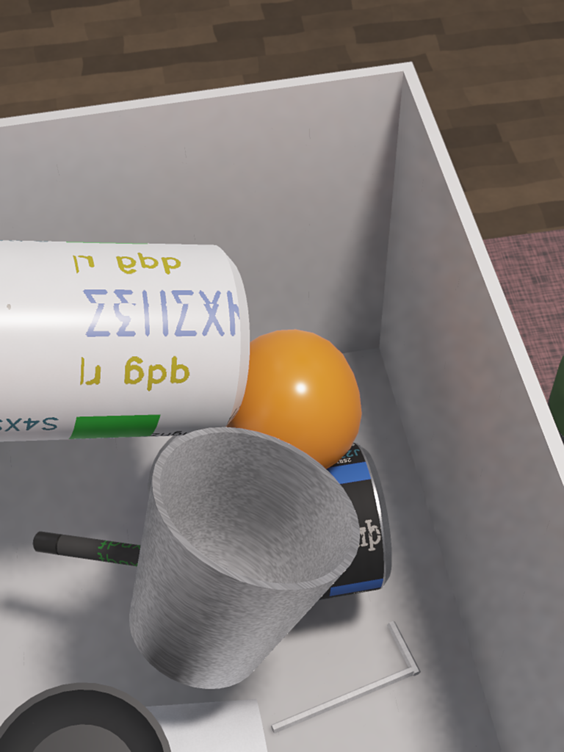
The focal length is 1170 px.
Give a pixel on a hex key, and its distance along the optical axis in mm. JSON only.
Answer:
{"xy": [359, 691], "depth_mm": 598}

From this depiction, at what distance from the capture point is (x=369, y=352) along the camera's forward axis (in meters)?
0.730

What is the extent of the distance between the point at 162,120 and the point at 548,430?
0.789 ft

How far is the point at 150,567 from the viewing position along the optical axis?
450 mm

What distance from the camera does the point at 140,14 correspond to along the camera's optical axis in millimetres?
2207

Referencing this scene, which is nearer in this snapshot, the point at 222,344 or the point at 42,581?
the point at 222,344

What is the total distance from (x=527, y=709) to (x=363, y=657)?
4.46 inches

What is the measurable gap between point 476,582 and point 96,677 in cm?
20.2

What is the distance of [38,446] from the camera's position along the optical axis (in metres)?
0.693

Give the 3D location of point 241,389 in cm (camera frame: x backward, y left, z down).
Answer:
(-50.1, 1.7, 0.6)

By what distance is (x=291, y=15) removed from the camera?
2.199m

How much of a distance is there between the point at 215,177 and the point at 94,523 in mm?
211

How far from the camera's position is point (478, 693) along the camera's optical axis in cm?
60.0

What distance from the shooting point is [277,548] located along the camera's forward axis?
0.502 metres

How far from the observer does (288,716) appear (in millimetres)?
595

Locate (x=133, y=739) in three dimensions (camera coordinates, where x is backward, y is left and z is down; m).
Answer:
(-0.497, 0.063, 0.154)

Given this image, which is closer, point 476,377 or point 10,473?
point 476,377
